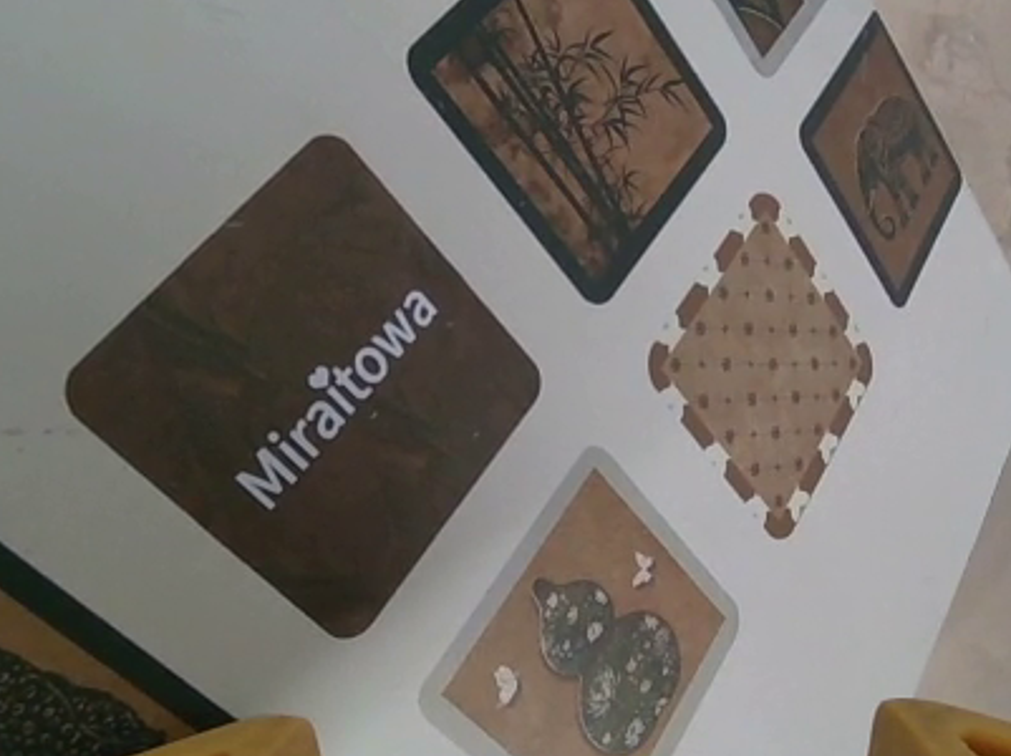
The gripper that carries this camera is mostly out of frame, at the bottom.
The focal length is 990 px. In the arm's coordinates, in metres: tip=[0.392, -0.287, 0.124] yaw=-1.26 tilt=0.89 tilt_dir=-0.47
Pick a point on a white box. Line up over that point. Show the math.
White box: pixel (86, 69)
Spot straight below the gripper: (471, 716)
Gap right in the picture ≈ -0.045 m
Gap up in the picture ≈ 0.061 m
Picture right, in the arm's axes = (cos(yaw), sin(yaw)) = (cos(-1.26), sin(-1.26)) = (0.306, -0.952)
Picture up, in the arm's axes = (-sin(yaw), cos(yaw)) = (0.952, 0.306)
Move = gap right × picture right + gap up × picture up = -0.045 × (0.306, -0.952) + 0.061 × (0.952, 0.306) = (0.044, 0.062) m
Goal = tip + move = (0.392, -0.287) + (0.044, 0.062) = (0.436, -0.225) m
Length of the move = √(0.044² + 0.062²) = 0.076 m
Lined up to begin with (within 0.02 m)? 0.076 ≥ 0.02, so no
